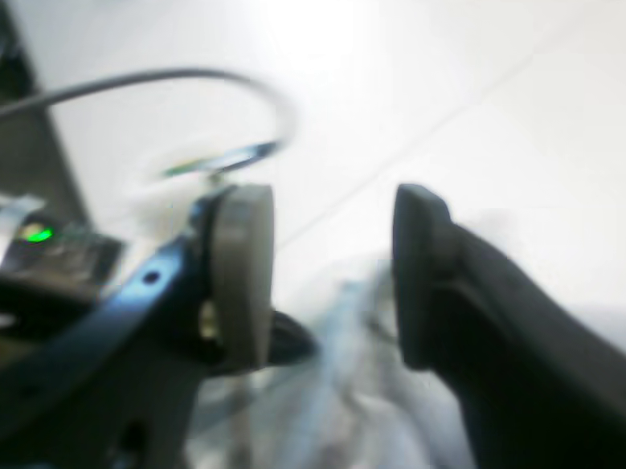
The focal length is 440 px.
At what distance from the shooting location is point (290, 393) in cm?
25.4

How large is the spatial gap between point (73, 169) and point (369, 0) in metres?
0.283

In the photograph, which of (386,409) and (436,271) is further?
(386,409)

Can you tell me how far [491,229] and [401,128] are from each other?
9.1 centimetres

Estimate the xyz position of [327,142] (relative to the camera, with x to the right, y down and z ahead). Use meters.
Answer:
(0.011, -0.065, 0.311)

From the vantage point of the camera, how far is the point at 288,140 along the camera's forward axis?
0.322 m

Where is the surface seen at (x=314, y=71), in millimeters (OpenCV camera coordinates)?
(2, -123, 335)

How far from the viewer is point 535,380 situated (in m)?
0.059

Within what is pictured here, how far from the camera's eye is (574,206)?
0.796 feet

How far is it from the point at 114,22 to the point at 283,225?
11.66 inches

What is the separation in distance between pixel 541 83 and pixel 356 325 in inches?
7.47

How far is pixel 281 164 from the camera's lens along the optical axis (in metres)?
0.317

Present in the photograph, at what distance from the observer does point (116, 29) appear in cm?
43.2

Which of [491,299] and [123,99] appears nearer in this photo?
[491,299]

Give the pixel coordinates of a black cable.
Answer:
(132, 79)

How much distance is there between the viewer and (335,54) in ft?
1.092

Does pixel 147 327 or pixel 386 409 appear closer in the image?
pixel 147 327

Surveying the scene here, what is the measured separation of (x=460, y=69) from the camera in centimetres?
29.4
